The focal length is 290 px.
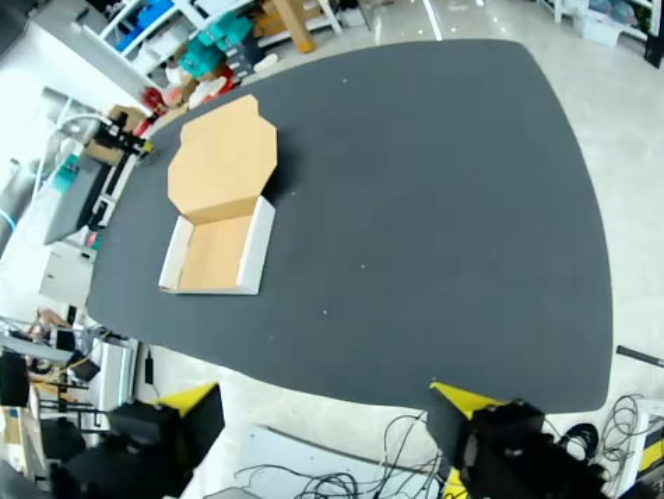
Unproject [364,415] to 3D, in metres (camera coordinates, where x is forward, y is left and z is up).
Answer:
(0.945, -0.122, -0.606)

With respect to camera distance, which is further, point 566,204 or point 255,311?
point 255,311

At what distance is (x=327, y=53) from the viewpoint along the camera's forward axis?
79.64 inches

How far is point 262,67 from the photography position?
228.1 centimetres

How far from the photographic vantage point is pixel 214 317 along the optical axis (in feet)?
1.40

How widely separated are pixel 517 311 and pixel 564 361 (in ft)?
0.27

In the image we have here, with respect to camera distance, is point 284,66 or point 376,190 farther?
point 284,66

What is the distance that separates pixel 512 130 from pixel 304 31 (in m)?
2.39

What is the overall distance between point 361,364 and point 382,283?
9.9 centimetres

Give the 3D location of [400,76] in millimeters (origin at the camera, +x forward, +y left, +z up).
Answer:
(486, -133, 338)

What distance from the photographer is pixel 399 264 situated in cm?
34.6

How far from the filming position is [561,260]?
0.880 feet

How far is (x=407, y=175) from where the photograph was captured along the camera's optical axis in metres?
0.39

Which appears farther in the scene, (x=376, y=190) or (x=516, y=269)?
(x=376, y=190)

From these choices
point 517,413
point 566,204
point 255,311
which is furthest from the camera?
point 255,311

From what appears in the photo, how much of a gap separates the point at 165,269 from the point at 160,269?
3.55 inches

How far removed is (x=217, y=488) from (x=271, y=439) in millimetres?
548

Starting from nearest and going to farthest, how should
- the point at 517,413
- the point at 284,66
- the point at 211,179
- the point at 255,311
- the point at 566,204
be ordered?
1. the point at 517,413
2. the point at 566,204
3. the point at 255,311
4. the point at 211,179
5. the point at 284,66

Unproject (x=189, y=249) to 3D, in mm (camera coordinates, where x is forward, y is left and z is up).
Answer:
(511, 271, 4)

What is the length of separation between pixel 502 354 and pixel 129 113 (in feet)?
5.69

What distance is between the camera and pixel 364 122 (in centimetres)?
46.5

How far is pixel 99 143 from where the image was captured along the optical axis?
583 mm

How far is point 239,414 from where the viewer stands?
3.704 feet
